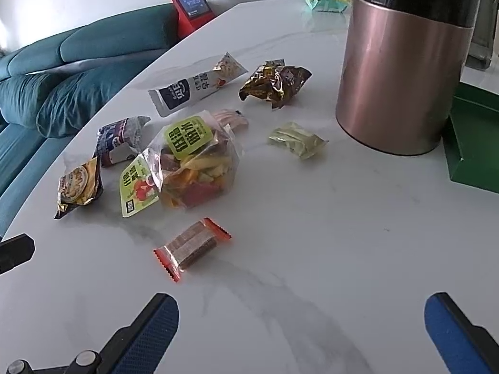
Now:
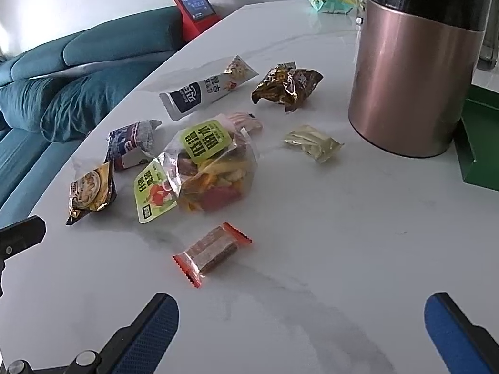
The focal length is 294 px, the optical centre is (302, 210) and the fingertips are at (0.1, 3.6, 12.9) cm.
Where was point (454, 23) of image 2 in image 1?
[442, 19]
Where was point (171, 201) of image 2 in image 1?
[154, 196]
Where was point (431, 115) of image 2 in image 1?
[418, 113]
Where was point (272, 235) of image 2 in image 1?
[252, 230]
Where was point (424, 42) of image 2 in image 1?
[411, 38]
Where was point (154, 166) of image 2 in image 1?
[139, 162]
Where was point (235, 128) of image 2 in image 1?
[218, 124]
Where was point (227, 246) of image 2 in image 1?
[206, 241]
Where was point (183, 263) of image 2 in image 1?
[163, 257]
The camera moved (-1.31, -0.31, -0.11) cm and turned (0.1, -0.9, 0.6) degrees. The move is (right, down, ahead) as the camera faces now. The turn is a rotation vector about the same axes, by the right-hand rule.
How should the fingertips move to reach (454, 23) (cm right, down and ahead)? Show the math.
Match in image 1: (442, 19)
Lens distortion: too large to triangulate
Depth by eye: about 20.2 cm
Right of the camera: about 14.0 cm
Down from the camera: about -17.2 cm
Offset = (right, down, depth) - fingertips = (14.0, -17.2, 20.2) - (0.1, 3.6, 12.9) = (13.9, -20.8, 7.3) cm
Would closing now pinch that exact spot? no
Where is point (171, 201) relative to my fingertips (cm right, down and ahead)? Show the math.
Match in image 1: (154, 196)
Lens distortion: too large to triangulate
Depth by eye: about 24.0 cm
Right of the camera: about -11.5 cm
Down from the camera: about -0.8 cm
Offset = (right, down, depth) - fingertips = (-11.5, -0.8, 24.0) - (0.1, 3.6, 12.9) = (-11.6, -4.4, 11.1) cm
Would closing now pinch that exact spot? no
